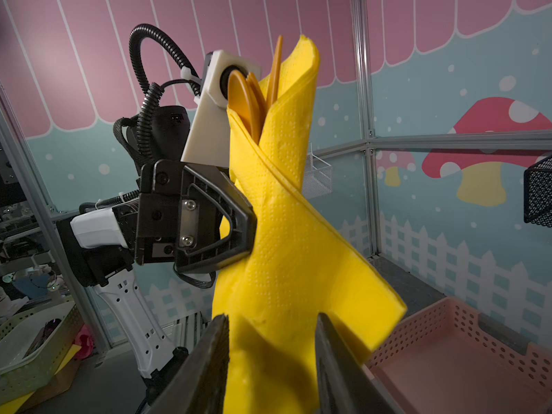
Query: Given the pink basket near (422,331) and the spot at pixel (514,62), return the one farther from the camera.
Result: the pink basket near (422,331)
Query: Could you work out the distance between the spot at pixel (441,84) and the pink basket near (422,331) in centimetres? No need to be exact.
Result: ~57 centimetres
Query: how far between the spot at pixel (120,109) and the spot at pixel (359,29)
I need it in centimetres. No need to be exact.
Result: ~78 centimetres
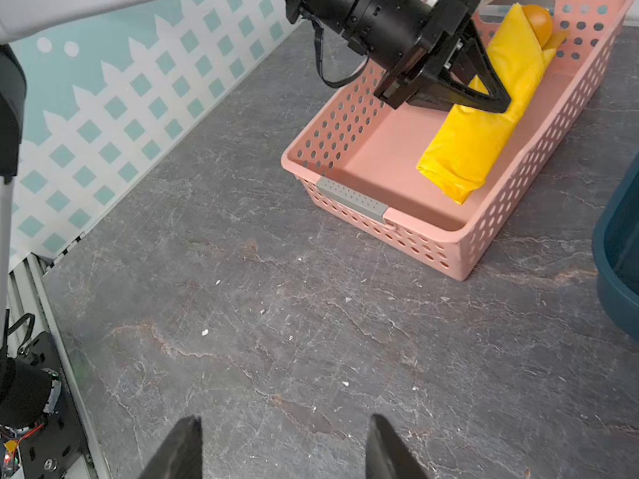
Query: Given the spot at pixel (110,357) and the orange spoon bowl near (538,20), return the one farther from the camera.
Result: the spot at pixel (110,357)
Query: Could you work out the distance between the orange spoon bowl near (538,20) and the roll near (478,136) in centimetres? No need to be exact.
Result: ~12 centimetres
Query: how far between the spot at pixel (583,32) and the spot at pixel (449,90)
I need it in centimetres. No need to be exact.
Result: ~19 centimetres
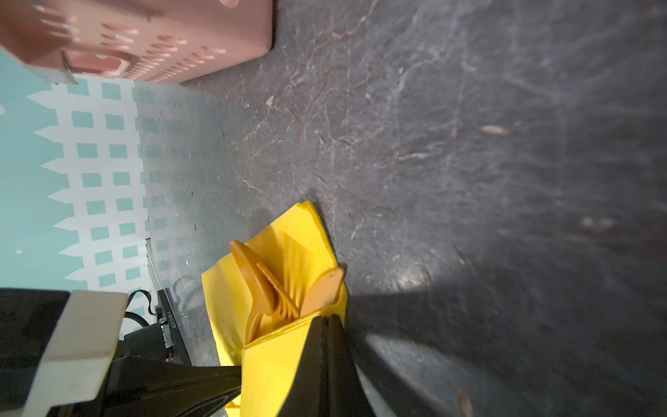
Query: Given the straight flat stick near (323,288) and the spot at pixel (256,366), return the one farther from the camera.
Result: the spot at pixel (256,366)
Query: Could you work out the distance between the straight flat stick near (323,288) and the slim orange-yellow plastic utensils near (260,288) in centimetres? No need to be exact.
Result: ~4 centimetres
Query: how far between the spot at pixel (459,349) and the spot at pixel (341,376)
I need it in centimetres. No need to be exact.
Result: ~3 centimetres
